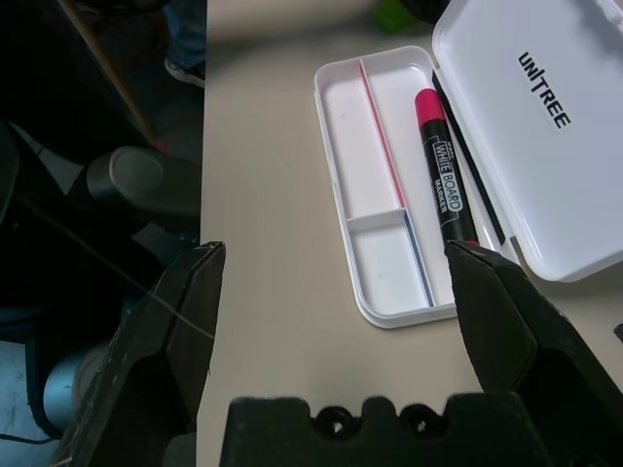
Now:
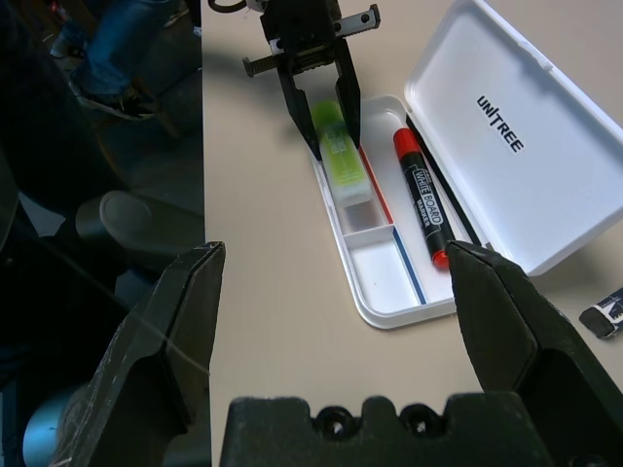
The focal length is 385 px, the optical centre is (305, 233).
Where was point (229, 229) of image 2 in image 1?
[226, 204]
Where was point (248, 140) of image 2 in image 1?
[252, 100]
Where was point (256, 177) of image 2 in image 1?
[258, 144]
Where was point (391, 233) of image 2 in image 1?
[402, 218]
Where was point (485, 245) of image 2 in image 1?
[507, 240]
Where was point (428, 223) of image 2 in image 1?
[445, 208]
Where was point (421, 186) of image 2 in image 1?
[442, 163]
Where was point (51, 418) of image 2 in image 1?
[67, 376]
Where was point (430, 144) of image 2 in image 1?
[458, 110]
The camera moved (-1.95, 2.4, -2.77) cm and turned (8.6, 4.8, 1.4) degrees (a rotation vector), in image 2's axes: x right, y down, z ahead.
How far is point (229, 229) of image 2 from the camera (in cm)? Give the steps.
In image 1: (226, 204)
Lens distortion: small
Without the rotation = (226, 204) rotated by (-8.6, -4.8, -1.4) degrees = (192, 264)
Shift in x = 192 - 229 = -37 px
Pixels from centre = 192 - 305 = -113 px
Depth = (focal length * move right - pixels from centre * move ahead) / shift = (385 * (-1.95) - (-113) * (-2.77)) / (-37) = (-750.75 - 313.01) / (-37) = -1063.76 / (-37) = 28.8 cm
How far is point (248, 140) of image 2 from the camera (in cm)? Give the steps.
In image 1: (252, 100)
Lens distortion: small
Without the rotation = (252, 100) rotated by (-8.6, -4.8, -1.4) degrees = (219, 162)
Shift in x = 219 - 248 = -29 px
Pixels from centre = 219 - 305 = -86 px
Depth = (focal length * move right - pixels from centre * move ahead) / shift = (385 * (-1.95) - (-86) * (-2.77)) / (-29) = (-750.75 - 238.22) / (-29) = -988.97 / (-29) = 34.1 cm
